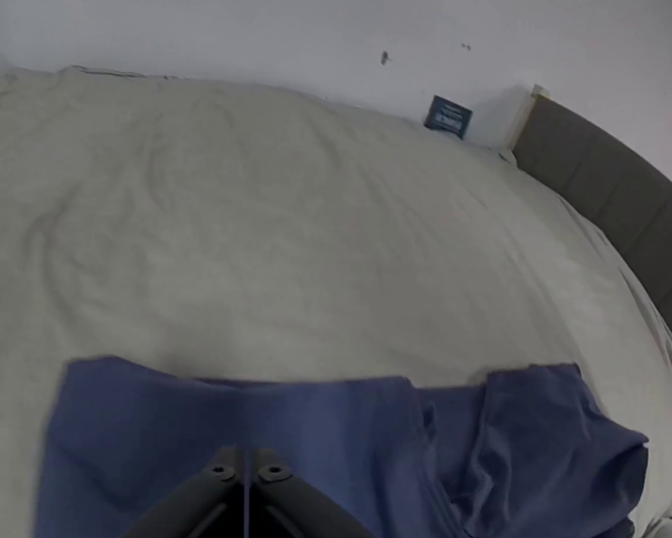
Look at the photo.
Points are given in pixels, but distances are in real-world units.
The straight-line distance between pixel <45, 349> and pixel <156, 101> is 55 cm.
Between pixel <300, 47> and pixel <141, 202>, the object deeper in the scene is pixel <300, 47>.
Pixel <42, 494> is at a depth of 9 cm.
